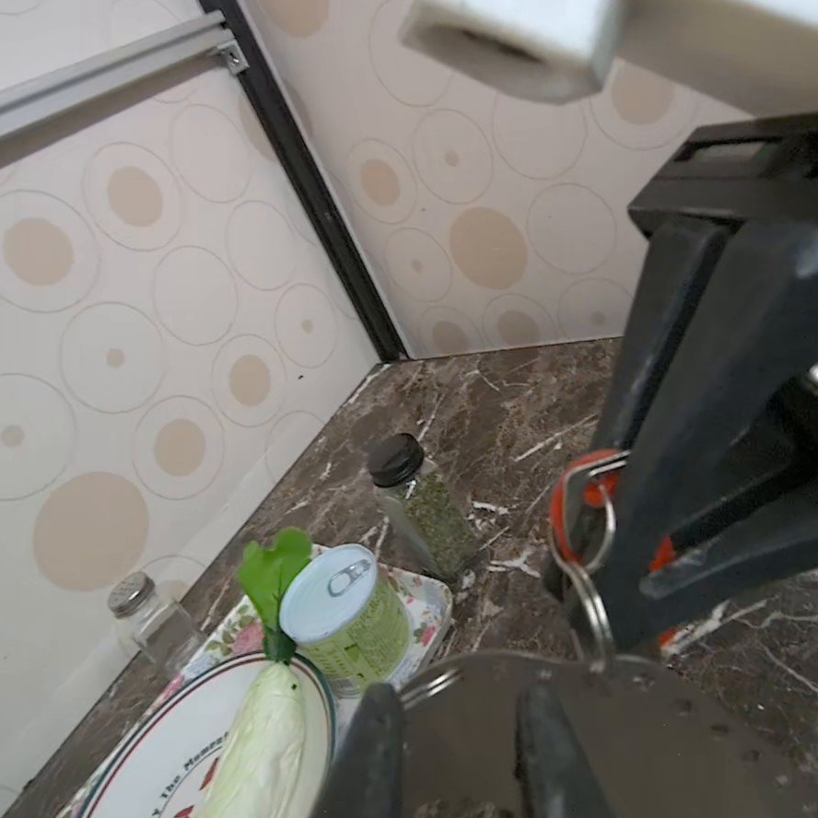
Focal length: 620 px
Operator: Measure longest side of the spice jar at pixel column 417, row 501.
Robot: It's 11.5 cm long.
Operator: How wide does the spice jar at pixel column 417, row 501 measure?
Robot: Just about 4.9 cm.
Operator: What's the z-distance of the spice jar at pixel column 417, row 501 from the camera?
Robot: Roughly 45.3 cm from the viewpoint.
